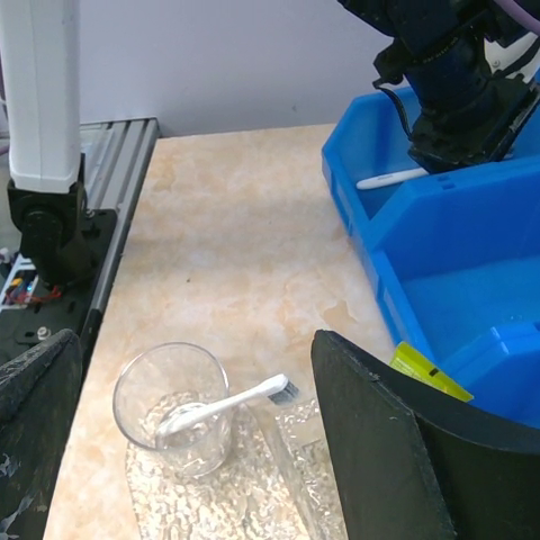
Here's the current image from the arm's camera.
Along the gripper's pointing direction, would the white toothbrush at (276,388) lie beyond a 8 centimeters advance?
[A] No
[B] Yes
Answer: [A] No
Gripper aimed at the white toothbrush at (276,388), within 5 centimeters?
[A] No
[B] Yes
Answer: [A] No
